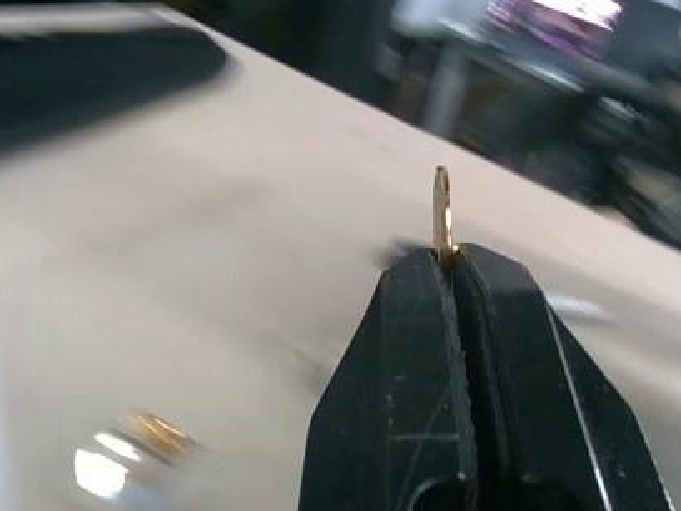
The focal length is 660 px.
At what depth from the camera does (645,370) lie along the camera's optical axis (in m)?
0.434

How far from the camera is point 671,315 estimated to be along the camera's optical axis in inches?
20.38

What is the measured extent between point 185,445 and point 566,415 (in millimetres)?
244

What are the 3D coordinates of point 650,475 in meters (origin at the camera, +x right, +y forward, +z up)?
(0.029, 0.059, -0.020)

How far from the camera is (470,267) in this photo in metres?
0.083

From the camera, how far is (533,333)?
0.070 m

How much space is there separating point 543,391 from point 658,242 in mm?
678

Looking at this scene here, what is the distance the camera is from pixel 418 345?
0.229 ft

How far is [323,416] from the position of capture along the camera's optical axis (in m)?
0.067

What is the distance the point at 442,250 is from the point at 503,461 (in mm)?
41

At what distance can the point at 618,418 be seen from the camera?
0.063m

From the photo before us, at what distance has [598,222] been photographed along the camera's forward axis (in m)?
0.665

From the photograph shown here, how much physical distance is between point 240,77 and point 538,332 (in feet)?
2.362

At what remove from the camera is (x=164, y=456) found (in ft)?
0.897

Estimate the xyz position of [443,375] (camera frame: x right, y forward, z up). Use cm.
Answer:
(1.0, 6.6, -1.2)

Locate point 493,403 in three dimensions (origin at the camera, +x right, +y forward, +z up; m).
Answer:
(0.015, 0.063, -0.014)
